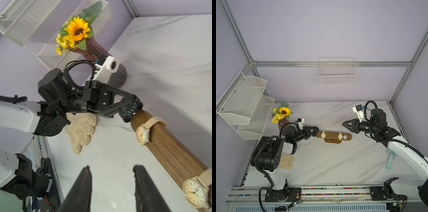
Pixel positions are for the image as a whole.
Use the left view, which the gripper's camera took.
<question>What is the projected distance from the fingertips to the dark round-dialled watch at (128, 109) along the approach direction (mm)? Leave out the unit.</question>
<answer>212</answer>
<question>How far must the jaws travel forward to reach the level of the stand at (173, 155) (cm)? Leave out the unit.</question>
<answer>11.8</answer>
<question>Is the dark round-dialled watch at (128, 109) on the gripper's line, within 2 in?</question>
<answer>No.</answer>
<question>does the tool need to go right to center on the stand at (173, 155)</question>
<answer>Yes.</answer>
